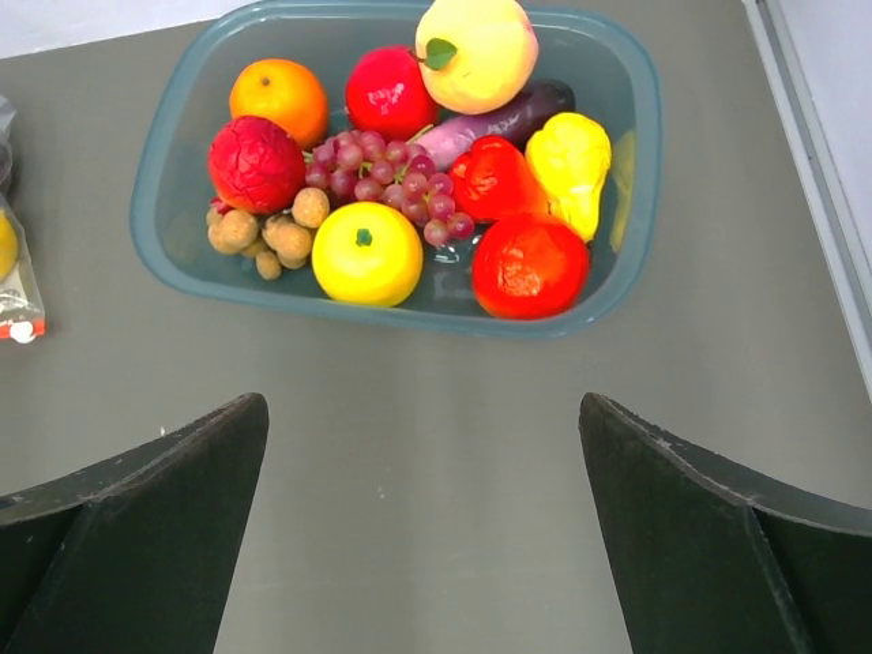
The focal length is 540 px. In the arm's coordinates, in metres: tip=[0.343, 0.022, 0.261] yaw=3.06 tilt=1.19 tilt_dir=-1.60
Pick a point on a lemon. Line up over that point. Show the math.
Lemon: at (368, 251)
Where the gripper would land: (472, 466)
Offset right in the picture ≈ -0.062 m
Offset up in the picture ≈ 0.134 m
Picture right, in the arm's axes = (cos(yaw), sin(yaw)) = (cos(3.06), sin(3.06)) = (-0.997, 0.082)
Picture up, in the arm's axes = (-sin(yaw), cos(yaw)) = (-0.082, -0.997)
Move = offset right · picture right + offset up · picture up = -0.062 · (-0.997, 0.082) + 0.134 · (-0.082, -0.997) = (0.051, -0.139) m
Target = tip + move = (0.343, 0.022) + (0.051, -0.139) = (0.394, -0.117) m
Distance to move = √(0.051² + (-0.139)²) = 0.148 m
Lined up before the move (within 0.02 m)? 0.148 ≥ 0.02, so no
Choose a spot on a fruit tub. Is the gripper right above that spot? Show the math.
Fruit tub: at (589, 51)
Where the gripper would land: (472, 466)
Offset right in the picture ≈ 0.098 m
Offset up in the picture ≈ 0.292 m
Picture right, in the arm's axes = (cos(yaw), sin(yaw)) = (cos(3.06), sin(3.06)) = (-0.997, 0.082)
Picture up, in the arm's axes = (-sin(yaw), cos(yaw)) = (-0.082, -0.997)
Move = offset right · picture right + offset up · picture up = 0.098 · (-0.997, 0.082) + 0.292 · (-0.082, -0.997) = (-0.122, -0.283) m
Target = tip + move = (0.343, 0.022) + (-0.122, -0.283) = (0.221, -0.261) m
Distance to move = √((-0.122)² + (-0.283)²) = 0.308 m
Lined up (within 0.02 m)? 0.308 ≥ 0.02, so no
